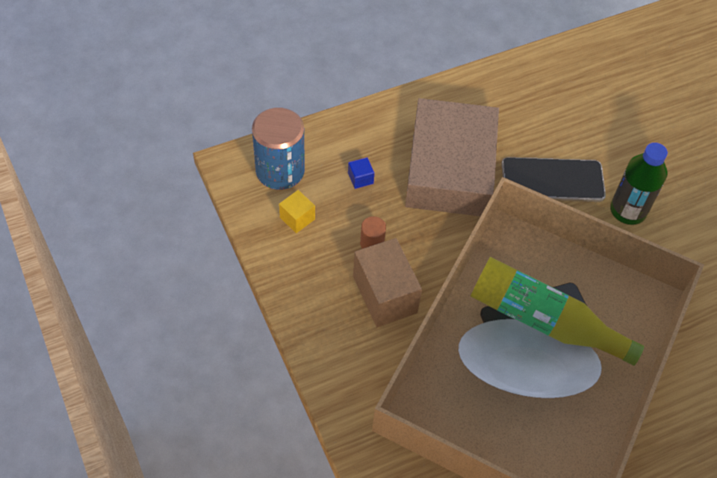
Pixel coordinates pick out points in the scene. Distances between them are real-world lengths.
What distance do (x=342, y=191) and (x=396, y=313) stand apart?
0.753ft

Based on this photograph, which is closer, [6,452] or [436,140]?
[436,140]

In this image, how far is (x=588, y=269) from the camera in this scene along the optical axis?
144.0 centimetres

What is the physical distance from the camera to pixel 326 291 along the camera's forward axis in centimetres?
140.9

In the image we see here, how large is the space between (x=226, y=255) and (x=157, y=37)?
2.504ft

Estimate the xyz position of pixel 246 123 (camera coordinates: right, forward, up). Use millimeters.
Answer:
(-305, 2726, 313)

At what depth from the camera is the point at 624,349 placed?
1.307 meters

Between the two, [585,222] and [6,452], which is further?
[6,452]

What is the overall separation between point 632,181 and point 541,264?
17.2 cm

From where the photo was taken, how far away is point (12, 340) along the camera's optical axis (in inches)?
93.00

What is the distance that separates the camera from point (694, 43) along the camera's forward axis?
1684 millimetres

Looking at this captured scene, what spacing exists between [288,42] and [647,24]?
138.3cm

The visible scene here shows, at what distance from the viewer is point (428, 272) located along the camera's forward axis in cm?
143.1

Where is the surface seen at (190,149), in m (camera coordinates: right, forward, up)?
(-0.446, 2.673, 0.238)

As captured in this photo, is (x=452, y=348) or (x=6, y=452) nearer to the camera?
(x=452, y=348)

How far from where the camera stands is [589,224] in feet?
4.631

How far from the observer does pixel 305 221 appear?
4.769 ft

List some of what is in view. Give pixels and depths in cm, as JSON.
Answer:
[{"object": "cylinder", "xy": [372, 231], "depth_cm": 141.0}, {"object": "cube", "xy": [361, 172], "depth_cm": 148.1}]
